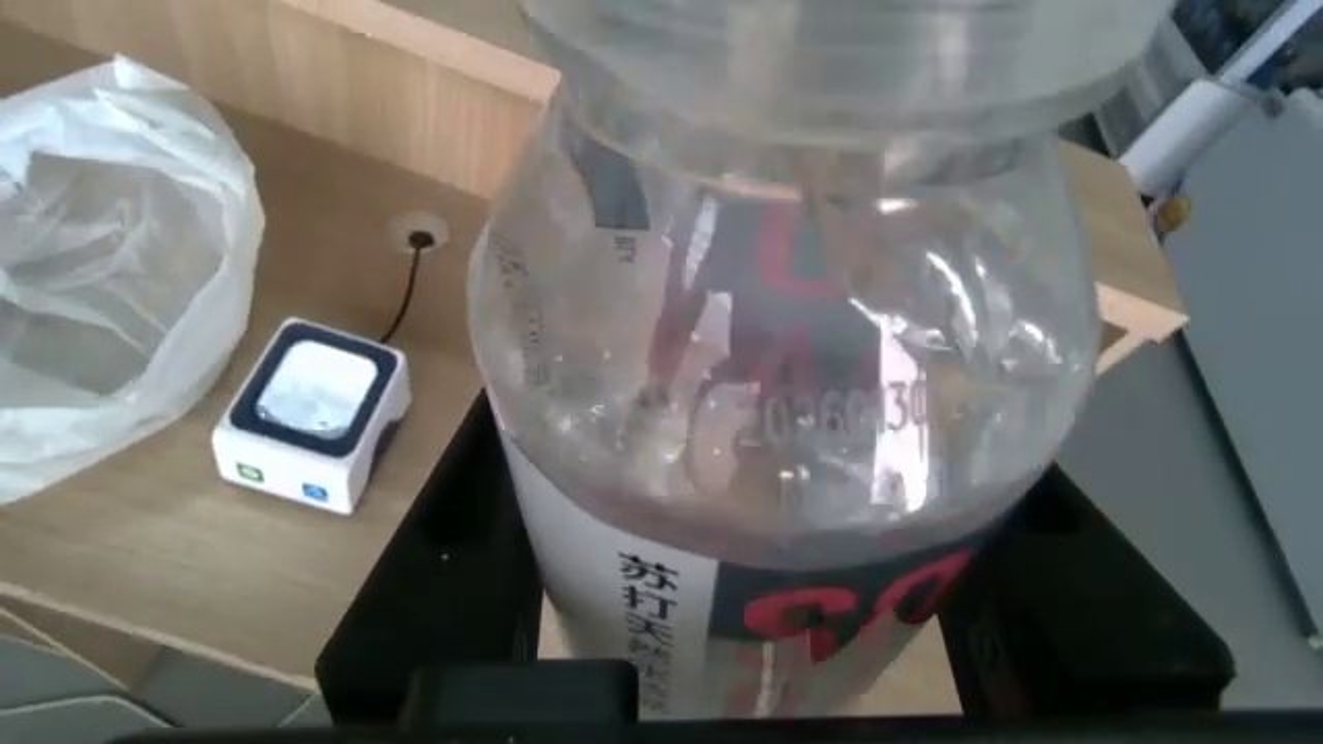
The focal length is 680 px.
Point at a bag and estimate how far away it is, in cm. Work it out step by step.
Location: (131, 209)
Edges: (132, 63), (132, 443)
Size in the image = 443 − 63 = 380 px
Actual size ≈ 27.7 cm
Distance = focal length × actual size ÷ size in the image = 680 × 27.7 ÷ 380 = 49.6 cm
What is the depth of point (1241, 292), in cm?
196.5
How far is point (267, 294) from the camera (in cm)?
57.3
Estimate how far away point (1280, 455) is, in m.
1.689
